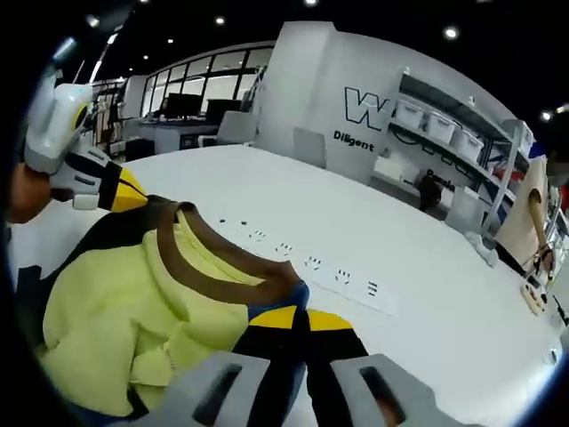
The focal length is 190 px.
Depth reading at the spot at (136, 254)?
141 millimeters
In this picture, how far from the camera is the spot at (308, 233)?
296 millimeters
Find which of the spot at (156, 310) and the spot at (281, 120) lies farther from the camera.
The spot at (281, 120)
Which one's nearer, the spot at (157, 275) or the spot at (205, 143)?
The spot at (157, 275)
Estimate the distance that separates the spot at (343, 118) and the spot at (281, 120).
775 millimeters
